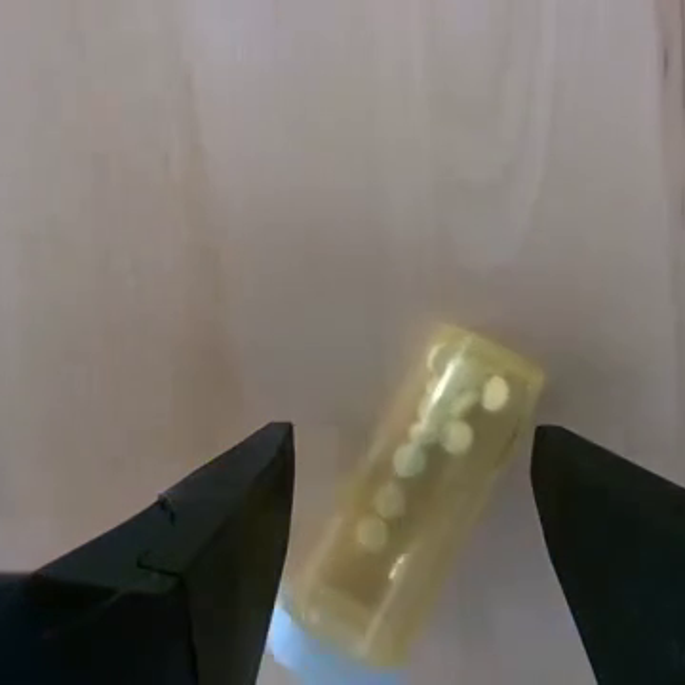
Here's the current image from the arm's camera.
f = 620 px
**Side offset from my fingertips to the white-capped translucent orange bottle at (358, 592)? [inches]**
left: 0.5 in

